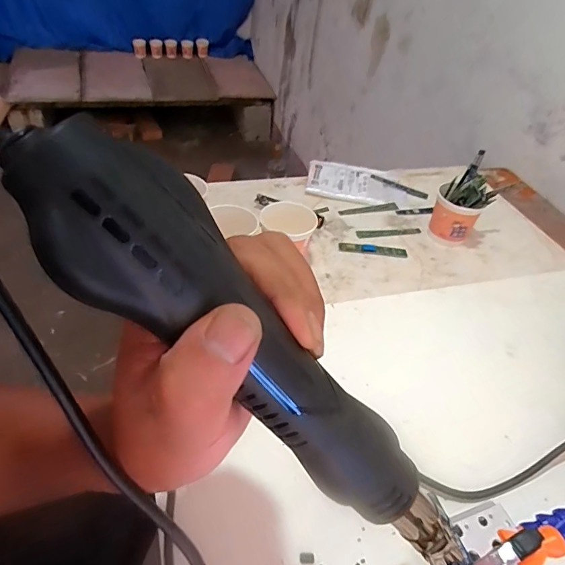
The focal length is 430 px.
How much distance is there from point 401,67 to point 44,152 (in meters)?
1.196

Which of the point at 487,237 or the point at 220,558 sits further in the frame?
the point at 487,237

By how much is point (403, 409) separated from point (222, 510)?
187mm

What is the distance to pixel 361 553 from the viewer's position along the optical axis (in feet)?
1.053

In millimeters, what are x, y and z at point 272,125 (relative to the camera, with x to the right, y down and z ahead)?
(-46, -744, 2049)

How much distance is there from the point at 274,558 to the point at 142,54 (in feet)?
7.683

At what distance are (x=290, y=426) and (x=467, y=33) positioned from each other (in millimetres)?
1042

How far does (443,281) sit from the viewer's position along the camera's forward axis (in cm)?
56.2

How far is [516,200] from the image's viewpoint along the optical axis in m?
0.780

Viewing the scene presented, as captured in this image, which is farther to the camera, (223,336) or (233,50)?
(233,50)

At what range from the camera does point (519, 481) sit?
366 mm

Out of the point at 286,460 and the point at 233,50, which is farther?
the point at 233,50

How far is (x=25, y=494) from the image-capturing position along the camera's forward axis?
249 mm

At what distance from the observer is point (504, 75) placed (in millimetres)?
838

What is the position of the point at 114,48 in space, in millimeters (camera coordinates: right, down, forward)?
(-794, -1101, 2037)

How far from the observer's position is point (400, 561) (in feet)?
1.047

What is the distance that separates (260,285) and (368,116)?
128.1 cm

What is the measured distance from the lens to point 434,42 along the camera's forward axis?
100.2cm

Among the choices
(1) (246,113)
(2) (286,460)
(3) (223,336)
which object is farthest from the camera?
(1) (246,113)

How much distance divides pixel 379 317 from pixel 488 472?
18.6cm

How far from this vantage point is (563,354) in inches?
18.81

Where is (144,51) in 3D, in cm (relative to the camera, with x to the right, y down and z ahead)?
(-67.6, -113.6, 212.6)

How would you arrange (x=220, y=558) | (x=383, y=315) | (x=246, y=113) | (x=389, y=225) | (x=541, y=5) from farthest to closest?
(x=246, y=113) → (x=541, y=5) → (x=389, y=225) → (x=383, y=315) → (x=220, y=558)
